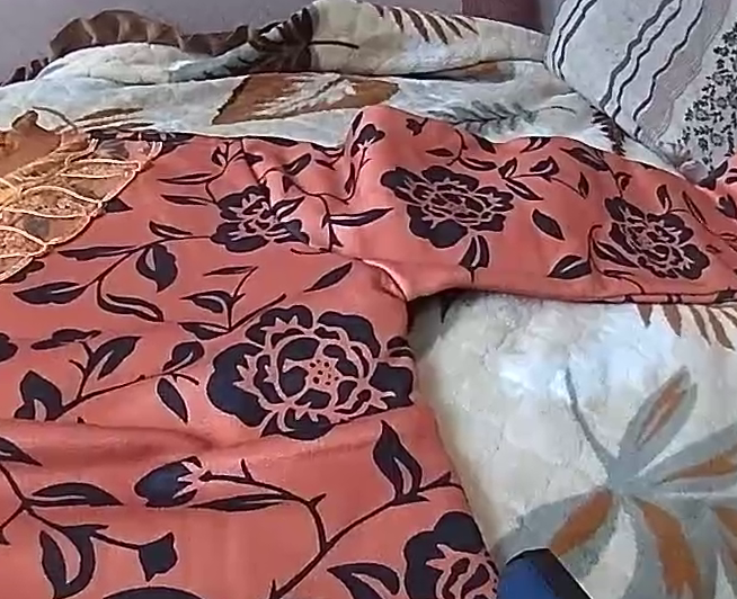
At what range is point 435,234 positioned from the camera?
1.086ft

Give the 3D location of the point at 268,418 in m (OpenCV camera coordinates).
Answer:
(-0.033, 0.040, 0.228)

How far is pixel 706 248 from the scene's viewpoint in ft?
1.24

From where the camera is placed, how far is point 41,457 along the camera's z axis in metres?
0.20

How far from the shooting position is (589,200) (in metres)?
0.39

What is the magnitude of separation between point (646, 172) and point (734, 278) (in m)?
0.11

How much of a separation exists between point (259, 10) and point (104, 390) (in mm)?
471

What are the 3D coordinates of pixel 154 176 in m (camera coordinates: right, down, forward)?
(-0.115, -0.069, 0.365)

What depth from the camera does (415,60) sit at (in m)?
0.60

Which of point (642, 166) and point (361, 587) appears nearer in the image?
point (361, 587)

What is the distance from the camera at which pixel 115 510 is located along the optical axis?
0.614ft

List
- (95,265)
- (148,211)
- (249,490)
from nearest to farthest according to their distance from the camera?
(249,490) < (95,265) < (148,211)

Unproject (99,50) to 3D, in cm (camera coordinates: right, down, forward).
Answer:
(-22.7, -22.5, 55.3)

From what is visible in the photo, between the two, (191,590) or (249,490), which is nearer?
(191,590)

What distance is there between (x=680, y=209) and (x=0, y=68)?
0.57m

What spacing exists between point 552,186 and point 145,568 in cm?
30.4

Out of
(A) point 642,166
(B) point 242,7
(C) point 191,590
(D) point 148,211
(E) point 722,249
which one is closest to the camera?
(C) point 191,590

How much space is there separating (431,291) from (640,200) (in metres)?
0.20

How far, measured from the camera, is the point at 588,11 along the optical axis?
1.902ft

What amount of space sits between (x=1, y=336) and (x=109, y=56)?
1.273ft

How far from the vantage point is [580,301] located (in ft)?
1.03

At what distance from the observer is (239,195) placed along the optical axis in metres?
0.36

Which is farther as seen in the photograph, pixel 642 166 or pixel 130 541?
pixel 642 166
